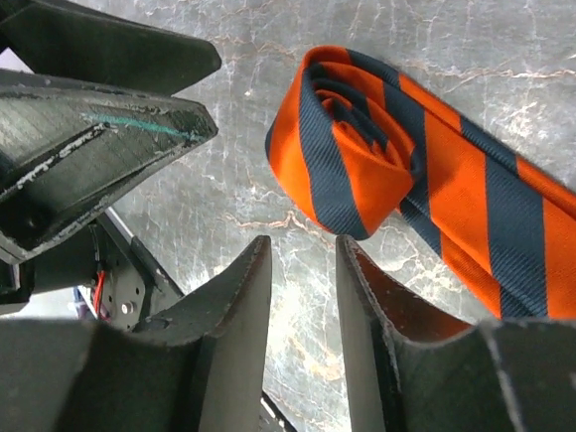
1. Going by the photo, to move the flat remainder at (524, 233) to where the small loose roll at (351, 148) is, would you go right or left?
Left
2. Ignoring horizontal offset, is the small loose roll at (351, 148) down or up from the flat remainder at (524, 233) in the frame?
Up
